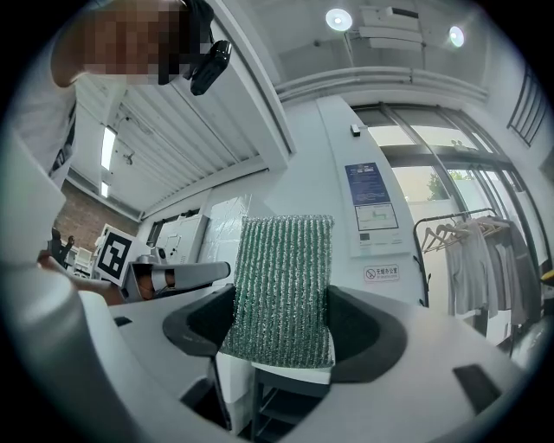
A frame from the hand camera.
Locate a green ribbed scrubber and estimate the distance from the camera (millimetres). column 282, row 291, 86 mm
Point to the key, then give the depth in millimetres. No key in this image.
